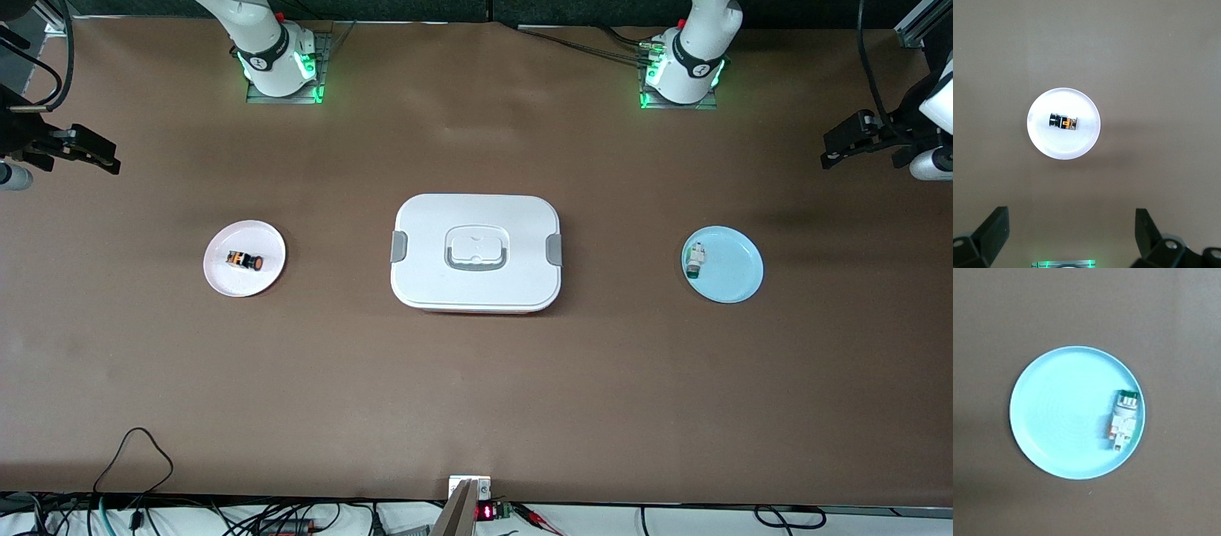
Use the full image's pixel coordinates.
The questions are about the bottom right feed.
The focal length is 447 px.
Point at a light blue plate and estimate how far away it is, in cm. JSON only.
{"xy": [1060, 438], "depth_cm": 63.1}
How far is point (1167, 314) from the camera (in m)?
0.60
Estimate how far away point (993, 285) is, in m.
0.60
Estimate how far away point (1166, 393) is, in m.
0.62
